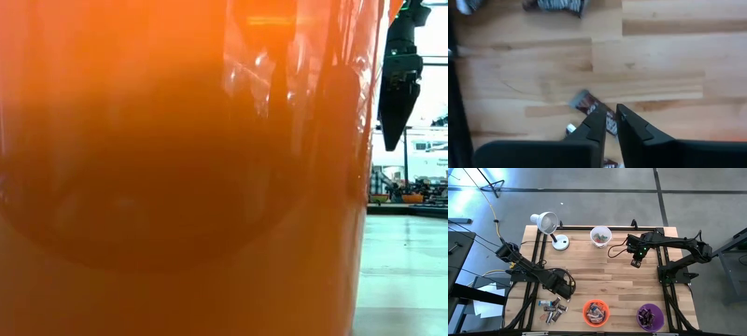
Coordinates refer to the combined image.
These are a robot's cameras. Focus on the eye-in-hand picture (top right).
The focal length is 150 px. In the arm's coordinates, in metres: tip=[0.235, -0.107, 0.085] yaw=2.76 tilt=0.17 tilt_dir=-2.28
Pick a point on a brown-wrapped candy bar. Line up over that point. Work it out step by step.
Brown-wrapped candy bar: pixel (588, 103)
Where the gripper would land: (602, 86)
Error right in the image: about -0.019 m
Error up in the image: about -0.024 m
Image right, in the arm's axes = (cos(yaw), sin(yaw)) = (cos(2.76), sin(2.76)) = (-0.928, 0.372)
Image up, in the arm's axes = (-sin(yaw), cos(yaw)) = (-0.372, -0.928)
Move = error right * image right + error up * image up = -0.019 * (-0.928, 0.372) + (-0.024) * (-0.372, -0.928) = (0.027, 0.015) m
New position = tip + move = (0.235, -0.107) + (0.027, 0.015) = (0.262, -0.092) m
Distance to move = sqrt(0.027^2 + 0.015^2) = 0.031 m
Lined up already (within 0.02 m)? 0.031 >= 0.02, so no
